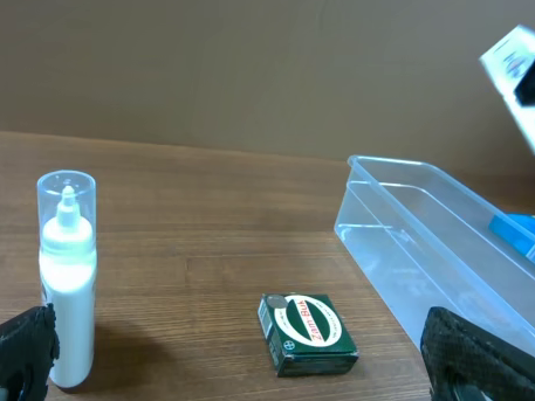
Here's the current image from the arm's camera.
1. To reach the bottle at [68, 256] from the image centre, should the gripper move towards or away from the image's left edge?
Towards
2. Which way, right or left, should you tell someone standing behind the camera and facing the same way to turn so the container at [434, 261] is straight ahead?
Right
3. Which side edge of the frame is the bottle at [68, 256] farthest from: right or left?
Right
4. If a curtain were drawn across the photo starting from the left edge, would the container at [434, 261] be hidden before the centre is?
No
